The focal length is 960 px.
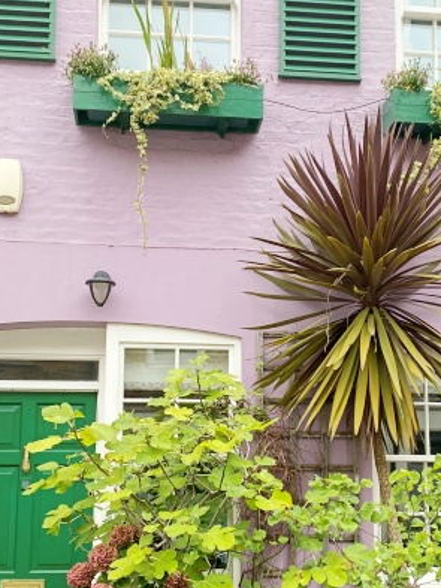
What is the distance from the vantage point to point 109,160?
6.41 m

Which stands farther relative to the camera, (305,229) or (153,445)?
(305,229)

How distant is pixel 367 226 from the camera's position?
571 centimetres

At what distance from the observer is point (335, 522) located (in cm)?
432

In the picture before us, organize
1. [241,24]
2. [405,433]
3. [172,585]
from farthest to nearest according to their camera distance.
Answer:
[241,24] > [405,433] > [172,585]

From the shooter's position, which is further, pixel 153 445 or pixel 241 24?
pixel 241 24

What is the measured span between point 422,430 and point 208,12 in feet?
10.7

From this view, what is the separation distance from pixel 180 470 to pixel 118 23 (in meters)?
3.60

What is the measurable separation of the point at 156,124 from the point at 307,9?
135 cm

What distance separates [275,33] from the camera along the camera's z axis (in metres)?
6.73

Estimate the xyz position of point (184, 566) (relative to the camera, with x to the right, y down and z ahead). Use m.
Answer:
(-0.17, 1.25, 4.34)

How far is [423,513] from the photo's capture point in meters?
4.46

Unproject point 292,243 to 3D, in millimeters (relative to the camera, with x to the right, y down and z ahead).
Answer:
(452, -315, 6055)

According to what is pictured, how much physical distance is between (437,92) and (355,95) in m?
0.58

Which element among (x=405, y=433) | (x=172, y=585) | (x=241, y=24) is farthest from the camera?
(x=241, y=24)

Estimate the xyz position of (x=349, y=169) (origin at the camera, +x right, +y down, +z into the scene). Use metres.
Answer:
(0.81, -0.77, 6.07)

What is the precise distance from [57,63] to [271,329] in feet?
7.41

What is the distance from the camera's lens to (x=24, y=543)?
20.0 ft

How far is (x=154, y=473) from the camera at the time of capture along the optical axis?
447 centimetres

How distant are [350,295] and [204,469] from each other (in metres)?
1.72

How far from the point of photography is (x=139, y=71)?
6.53 meters

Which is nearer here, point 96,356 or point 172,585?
point 172,585

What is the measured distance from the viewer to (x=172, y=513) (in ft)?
14.3
